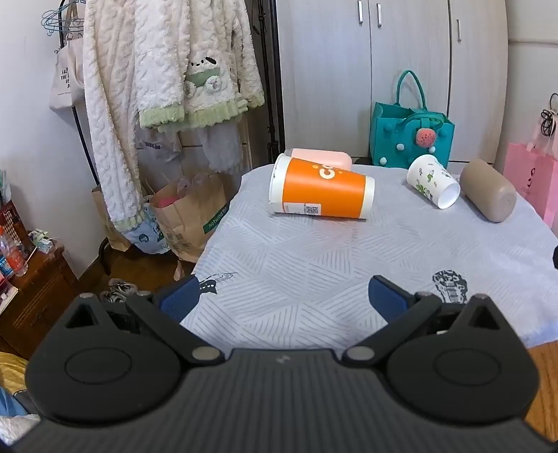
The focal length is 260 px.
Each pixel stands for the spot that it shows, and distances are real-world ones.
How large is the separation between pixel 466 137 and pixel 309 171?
3.333ft

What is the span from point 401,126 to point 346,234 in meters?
0.602

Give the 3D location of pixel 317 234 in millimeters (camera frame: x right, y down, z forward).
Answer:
(50, 11, 342)

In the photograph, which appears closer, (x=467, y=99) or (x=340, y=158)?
(x=340, y=158)

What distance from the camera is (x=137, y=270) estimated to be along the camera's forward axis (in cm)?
124.1

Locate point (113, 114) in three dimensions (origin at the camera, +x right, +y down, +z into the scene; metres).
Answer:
(-0.525, -0.349, 0.658)

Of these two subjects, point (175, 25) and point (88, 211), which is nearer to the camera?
point (175, 25)

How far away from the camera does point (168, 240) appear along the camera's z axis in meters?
1.034

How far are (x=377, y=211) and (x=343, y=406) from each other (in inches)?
14.29

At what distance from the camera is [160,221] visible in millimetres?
970

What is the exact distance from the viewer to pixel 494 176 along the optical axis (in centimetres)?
32.1

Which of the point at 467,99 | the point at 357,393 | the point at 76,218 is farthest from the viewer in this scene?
the point at 76,218

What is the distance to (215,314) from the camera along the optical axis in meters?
0.244

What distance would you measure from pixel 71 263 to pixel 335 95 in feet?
4.702

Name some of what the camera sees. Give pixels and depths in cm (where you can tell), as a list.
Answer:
- white patterned paper cup [433, 181]: 36.3 cm
- cloth-covered table [313, 265]: 29.6 cm
- orange paper cup [322, 188]: 33.4 cm
- brown tumbler [488, 190]: 31.9 cm
- wooden cabinet [34, 294]
- pink cup [322, 159]

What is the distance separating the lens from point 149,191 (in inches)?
53.12

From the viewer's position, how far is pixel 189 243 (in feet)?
3.327

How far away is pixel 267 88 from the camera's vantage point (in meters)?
0.939
